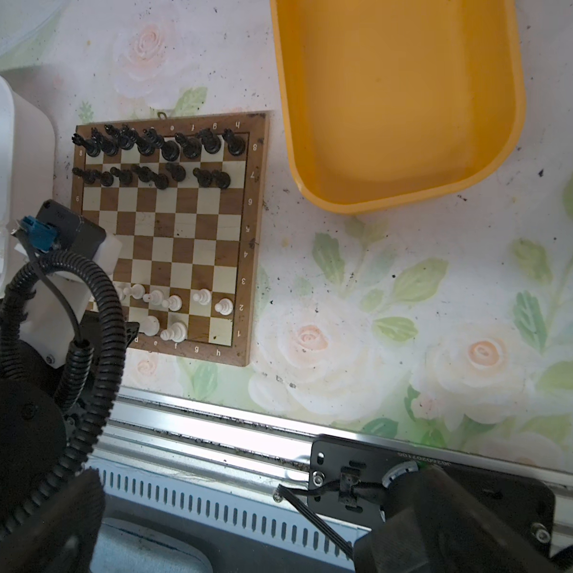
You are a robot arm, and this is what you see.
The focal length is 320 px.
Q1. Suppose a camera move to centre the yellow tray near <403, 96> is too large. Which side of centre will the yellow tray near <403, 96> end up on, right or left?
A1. left

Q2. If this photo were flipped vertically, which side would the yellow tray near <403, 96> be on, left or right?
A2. right

